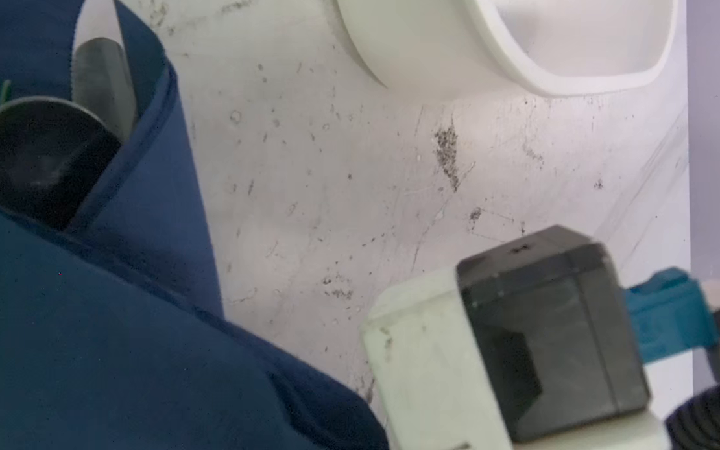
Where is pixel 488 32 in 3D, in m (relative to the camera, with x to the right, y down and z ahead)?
(0.035, -0.047, 0.123)

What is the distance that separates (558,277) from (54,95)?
0.124 meters

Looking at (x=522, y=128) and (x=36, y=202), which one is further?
(x=522, y=128)

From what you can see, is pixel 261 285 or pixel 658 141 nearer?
pixel 261 285

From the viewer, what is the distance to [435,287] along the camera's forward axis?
85mm

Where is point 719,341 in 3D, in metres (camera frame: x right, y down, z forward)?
(0.072, 0.022, 0.084)

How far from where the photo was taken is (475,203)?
0.220 metres

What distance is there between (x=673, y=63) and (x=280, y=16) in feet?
1.295

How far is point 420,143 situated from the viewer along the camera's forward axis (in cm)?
19.8

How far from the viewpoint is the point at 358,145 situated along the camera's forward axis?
6.94 inches

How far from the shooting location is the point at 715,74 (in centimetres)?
45.0

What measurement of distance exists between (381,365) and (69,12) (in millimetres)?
114

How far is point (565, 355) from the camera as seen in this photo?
73mm

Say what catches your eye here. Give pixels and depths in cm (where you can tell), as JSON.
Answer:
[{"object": "paper napkin", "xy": [106, 364]}, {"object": "white tray", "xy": [430, 24], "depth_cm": 14.0}]

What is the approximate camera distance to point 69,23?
4.67 inches

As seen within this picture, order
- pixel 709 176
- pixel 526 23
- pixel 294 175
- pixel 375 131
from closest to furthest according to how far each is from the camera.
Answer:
pixel 294 175 → pixel 375 131 → pixel 526 23 → pixel 709 176

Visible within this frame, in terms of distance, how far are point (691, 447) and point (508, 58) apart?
98 millimetres

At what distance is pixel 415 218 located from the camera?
0.636 feet
